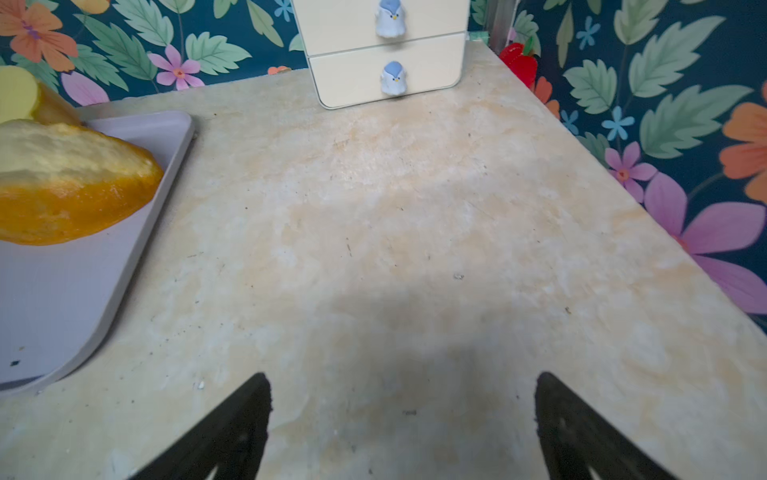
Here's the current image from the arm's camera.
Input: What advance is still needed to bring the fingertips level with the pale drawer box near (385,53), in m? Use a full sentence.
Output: The approach depth from the fingertips to the pale drawer box near (385,53) is about 0.270 meters.
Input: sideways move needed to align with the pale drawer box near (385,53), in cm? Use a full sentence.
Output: Seen from the wrist camera, the pale drawer box near (385,53) is offset from the fingertips by 1.8 centimeters left.
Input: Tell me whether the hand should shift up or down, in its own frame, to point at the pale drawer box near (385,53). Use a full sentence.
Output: For pointing at the pale drawer box near (385,53), the required vertical shift in the gripper frame is up.
